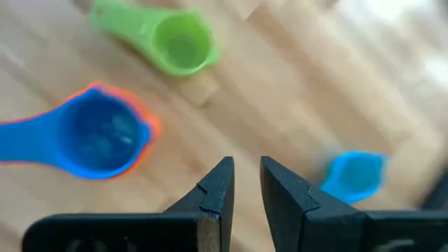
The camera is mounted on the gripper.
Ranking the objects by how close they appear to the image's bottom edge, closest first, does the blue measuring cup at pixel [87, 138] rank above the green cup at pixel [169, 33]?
yes
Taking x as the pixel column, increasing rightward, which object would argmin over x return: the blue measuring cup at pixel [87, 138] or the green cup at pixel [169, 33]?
the blue measuring cup
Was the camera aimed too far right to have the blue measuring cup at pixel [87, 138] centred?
yes
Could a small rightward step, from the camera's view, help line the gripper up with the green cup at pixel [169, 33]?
no
